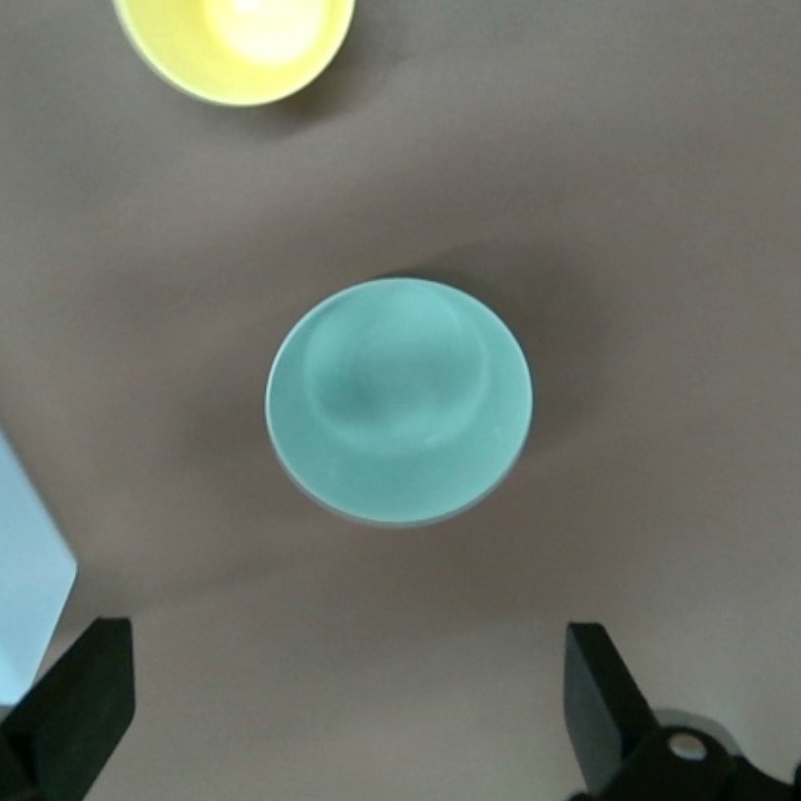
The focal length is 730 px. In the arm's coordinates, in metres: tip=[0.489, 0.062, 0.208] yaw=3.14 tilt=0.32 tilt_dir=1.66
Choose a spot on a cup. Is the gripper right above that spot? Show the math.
Cup: pixel (399, 386)
Where the gripper would land: (362, 316)
Offset right in the picture ≈ 0.017 m
Offset up in the picture ≈ -0.039 m
Picture right, in the arm's axes = (cos(yaw), sin(yaw)) = (cos(3.14), sin(3.14)) = (-1.000, 0.002)
Picture up, in the arm's axes = (-sin(yaw), cos(yaw)) = (-0.002, -1.000)
Move = offset right × picture right + offset up × picture up = 0.017 × (-1.000, 0.002) + (-0.039) × (-0.002, -1.000) = (-0.017, 0.039) m
New position = tip + move = (0.489, 0.062) + (-0.017, 0.039) = (0.472, 0.101) m
Distance to move = √((-0.017)² + 0.039²) = 0.043 m
Lined up (within 0.02 m)? 0.043 ≥ 0.02, so no
